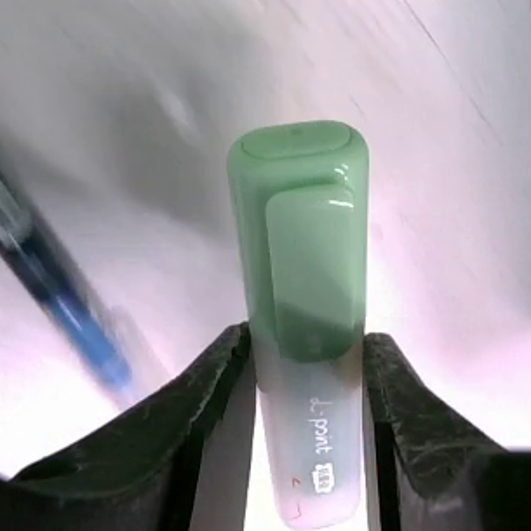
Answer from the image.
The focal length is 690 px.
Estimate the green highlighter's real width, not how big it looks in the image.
2.2 centimetres
